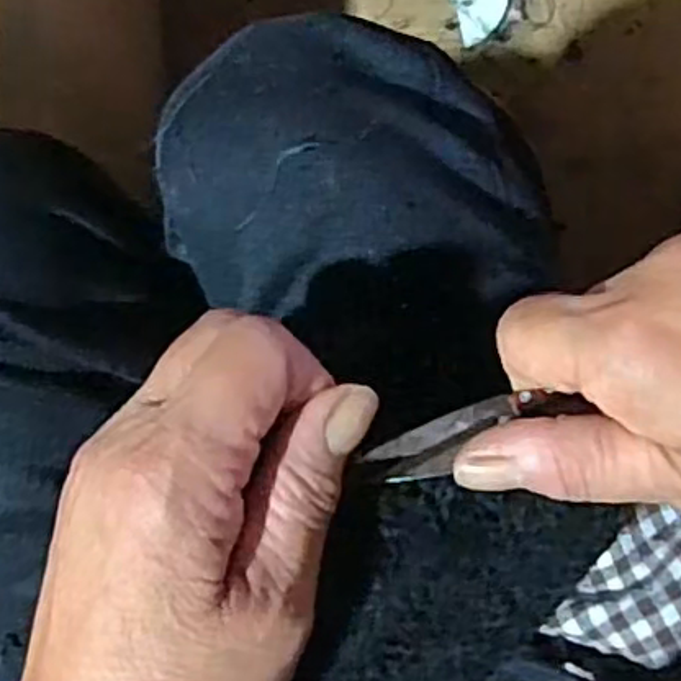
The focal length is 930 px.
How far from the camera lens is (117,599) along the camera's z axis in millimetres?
207

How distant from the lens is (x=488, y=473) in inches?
8.99

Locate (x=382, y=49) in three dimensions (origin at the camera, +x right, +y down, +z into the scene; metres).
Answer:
(0.014, -0.098, 0.304)

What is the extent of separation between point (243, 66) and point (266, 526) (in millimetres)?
148

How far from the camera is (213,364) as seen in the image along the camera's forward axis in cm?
22.3

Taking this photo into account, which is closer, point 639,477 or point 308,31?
point 639,477

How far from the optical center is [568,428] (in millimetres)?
223

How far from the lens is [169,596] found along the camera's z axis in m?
0.204

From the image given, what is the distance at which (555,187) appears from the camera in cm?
72.3

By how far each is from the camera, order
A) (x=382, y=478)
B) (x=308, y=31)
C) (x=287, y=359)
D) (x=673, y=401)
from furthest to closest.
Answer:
(x=308, y=31)
(x=382, y=478)
(x=287, y=359)
(x=673, y=401)

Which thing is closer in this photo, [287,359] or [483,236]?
[287,359]

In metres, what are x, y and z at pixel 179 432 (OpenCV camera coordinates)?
(-0.035, 0.020, 0.211)

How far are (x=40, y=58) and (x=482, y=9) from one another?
0.357m

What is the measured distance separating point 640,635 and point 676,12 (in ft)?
1.788

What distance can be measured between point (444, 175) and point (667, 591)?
15.0 cm

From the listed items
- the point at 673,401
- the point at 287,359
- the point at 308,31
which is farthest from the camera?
the point at 308,31

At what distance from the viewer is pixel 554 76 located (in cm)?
69.9

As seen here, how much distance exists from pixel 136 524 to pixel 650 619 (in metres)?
0.174

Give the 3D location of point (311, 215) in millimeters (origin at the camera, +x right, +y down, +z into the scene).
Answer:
(-9, -39, 283)

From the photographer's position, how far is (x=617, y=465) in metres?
0.219

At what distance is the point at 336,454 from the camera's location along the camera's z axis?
22.9cm
